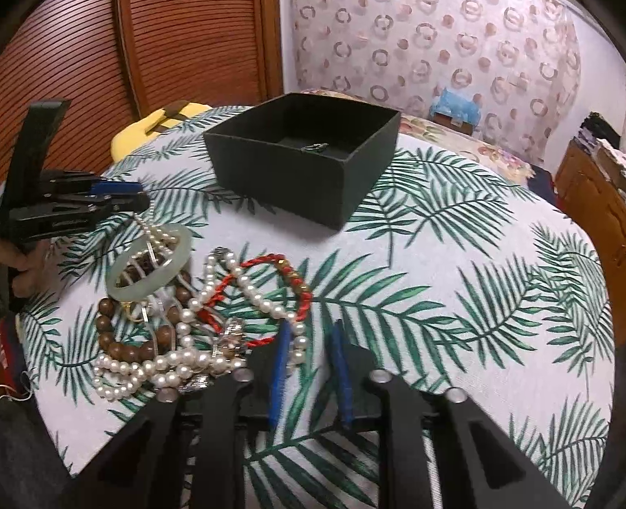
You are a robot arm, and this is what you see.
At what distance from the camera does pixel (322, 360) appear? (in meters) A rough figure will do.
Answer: 0.12 meters
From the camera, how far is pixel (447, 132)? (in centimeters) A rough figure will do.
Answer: 101 centimeters
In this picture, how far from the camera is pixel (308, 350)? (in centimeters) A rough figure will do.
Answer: 12 centimeters
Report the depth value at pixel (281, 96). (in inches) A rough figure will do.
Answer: 9 inches
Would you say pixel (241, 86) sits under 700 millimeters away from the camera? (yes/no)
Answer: No
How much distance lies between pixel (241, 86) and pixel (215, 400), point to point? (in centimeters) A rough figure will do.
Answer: 133 centimeters
